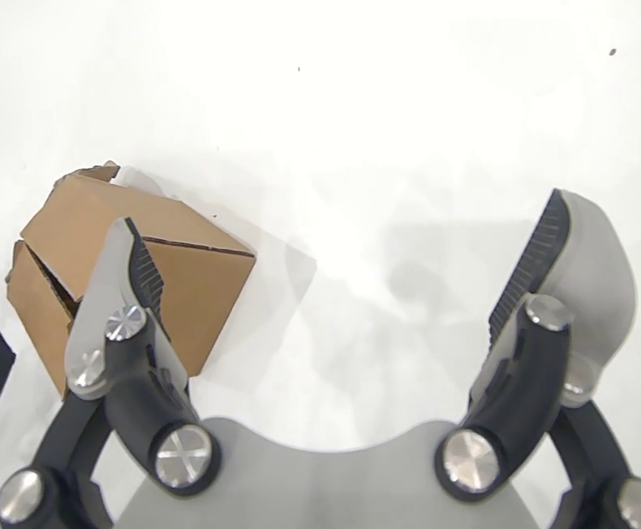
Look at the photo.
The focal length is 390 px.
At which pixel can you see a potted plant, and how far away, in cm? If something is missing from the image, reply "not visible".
not visible
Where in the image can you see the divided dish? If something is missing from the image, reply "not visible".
not visible
